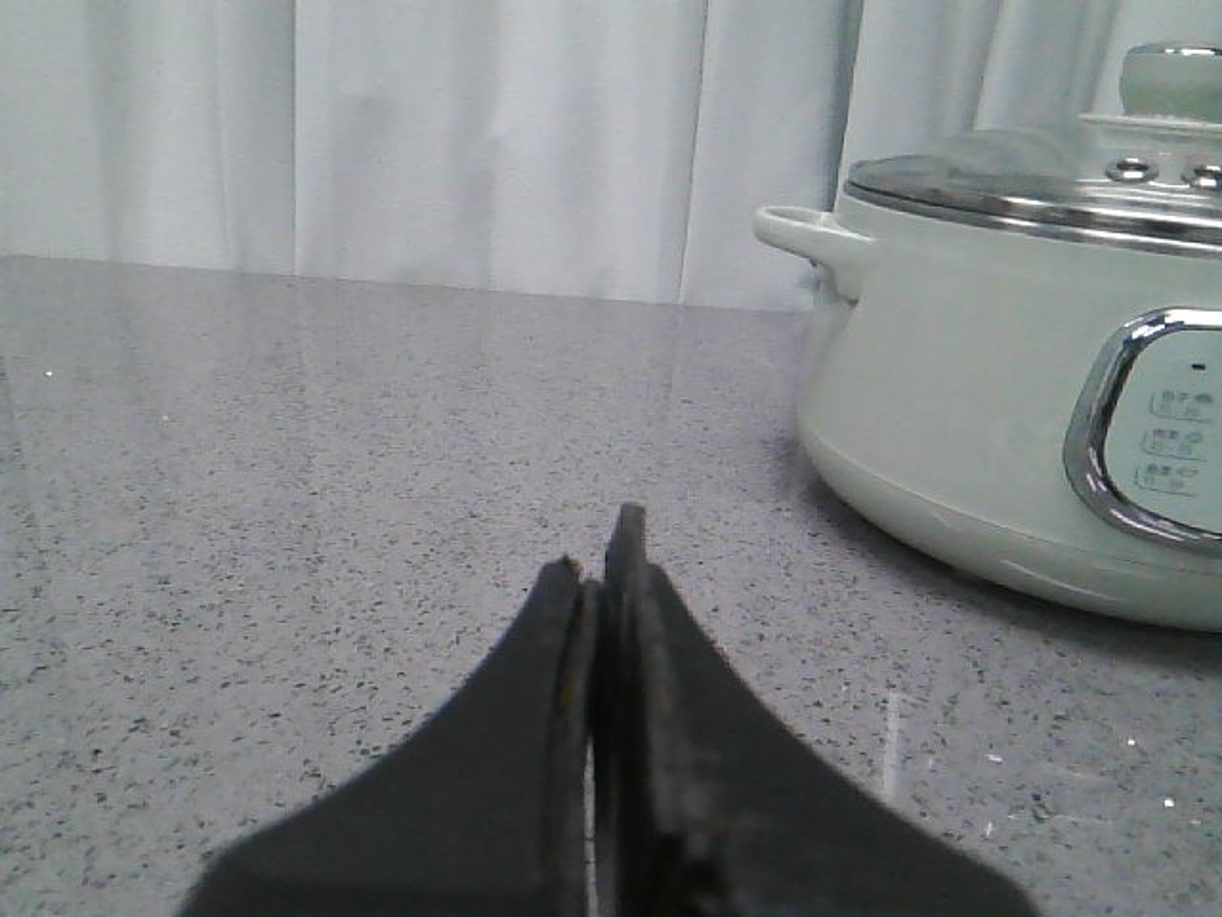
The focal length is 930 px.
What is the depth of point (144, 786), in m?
0.225
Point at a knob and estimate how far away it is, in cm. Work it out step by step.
Location: (1169, 77)
Opposite edges: (1169, 116), (1175, 43)
Size in the image = sqrt((1175 - 1169)**2 + (116 - 43)**2) = 73 px
Real size ~ 2.6 cm
Depth = focal length * real size / size in the image = 930 * 2.6 / 73 = 33.1 cm
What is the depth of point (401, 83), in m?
0.715
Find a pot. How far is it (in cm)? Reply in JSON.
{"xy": [1012, 392], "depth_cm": 30.5}
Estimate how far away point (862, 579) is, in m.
0.348
